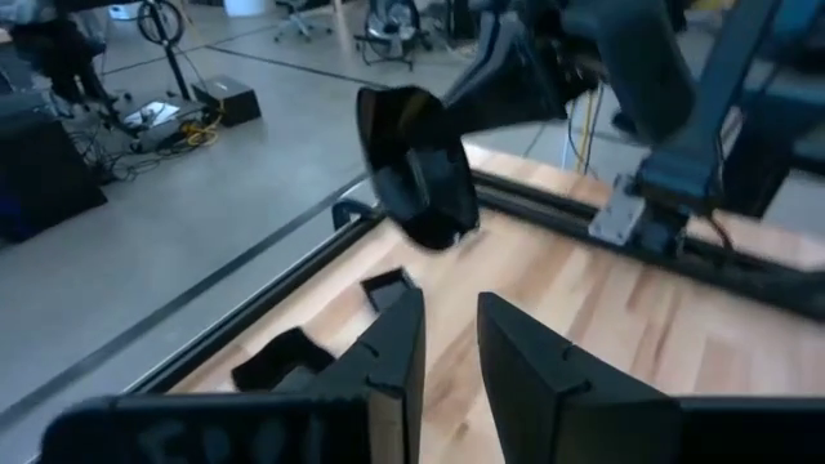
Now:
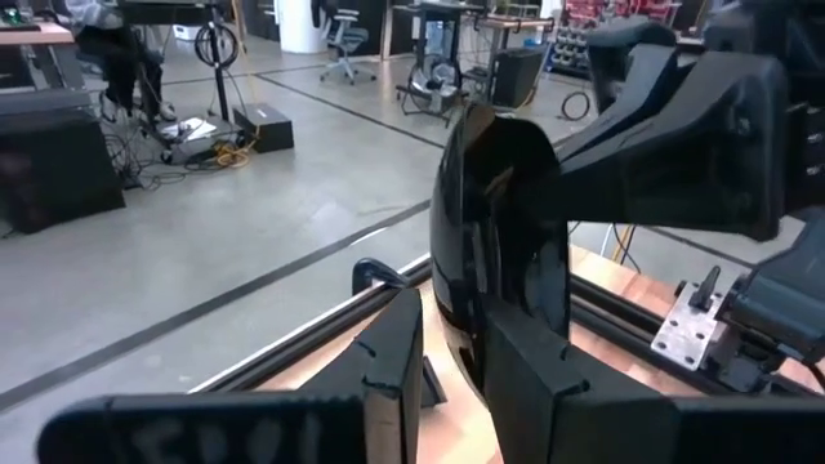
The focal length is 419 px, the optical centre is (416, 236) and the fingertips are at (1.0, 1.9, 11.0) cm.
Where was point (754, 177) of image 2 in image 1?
[541, 87]
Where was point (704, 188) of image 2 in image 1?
[529, 99]
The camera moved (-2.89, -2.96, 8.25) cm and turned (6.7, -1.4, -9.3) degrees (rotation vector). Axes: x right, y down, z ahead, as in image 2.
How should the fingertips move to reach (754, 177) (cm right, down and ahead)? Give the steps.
In image 1: (541, 87)
Lens distortion: small
Without the rotation = (541, 87) rotated by (-6.7, 1.4, 9.3) degrees = (566, 161)
Shift in x = 566 - 754 = -188 px
Pixels from centre = 566 - 416 = 150 px
Depth = (focal length × move right - pixels from centre × move ahead) / shift = (419 × (-2.89) - 150 × 8.25) / (-188) = (-1210.91 - 1237.5) / (-188) = -2448.41 / (-188) = 13.0 cm
Right of the camera ≈ 10.7 cm
Down from the camera ≈ -1.9 cm
Offset = (right, down, depth) - fingertips = (10.7, -1.9, 13.0) - (1.0, 1.9, 11.0) = (9.7, -3.8, 2.0) cm
Between the fingers? no
